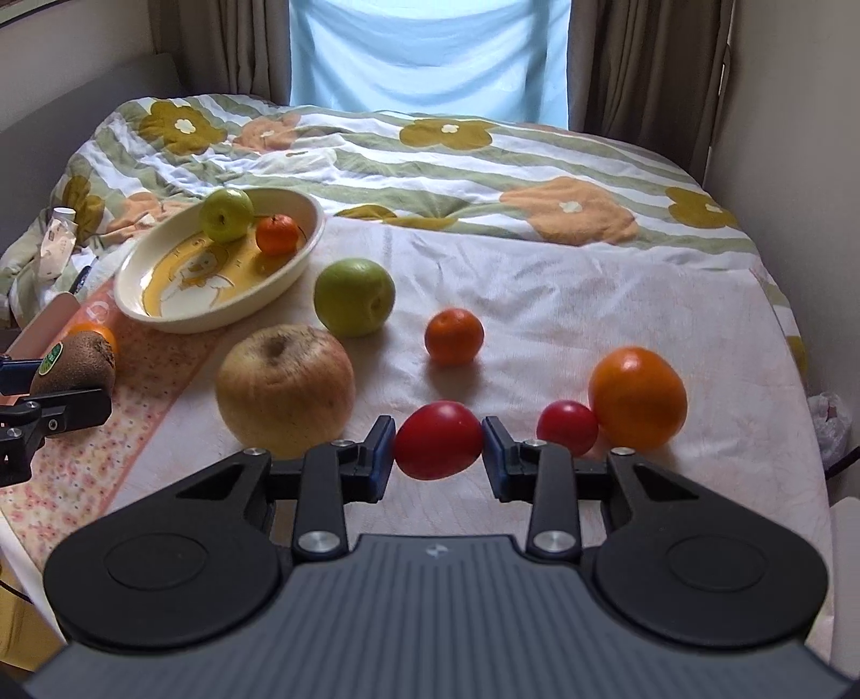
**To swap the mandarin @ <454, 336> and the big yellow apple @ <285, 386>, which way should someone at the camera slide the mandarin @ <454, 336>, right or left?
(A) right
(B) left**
B

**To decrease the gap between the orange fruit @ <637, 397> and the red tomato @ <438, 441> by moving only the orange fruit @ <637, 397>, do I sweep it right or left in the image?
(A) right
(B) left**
B

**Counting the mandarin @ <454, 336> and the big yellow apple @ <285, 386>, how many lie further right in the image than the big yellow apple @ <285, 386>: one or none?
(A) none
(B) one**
B

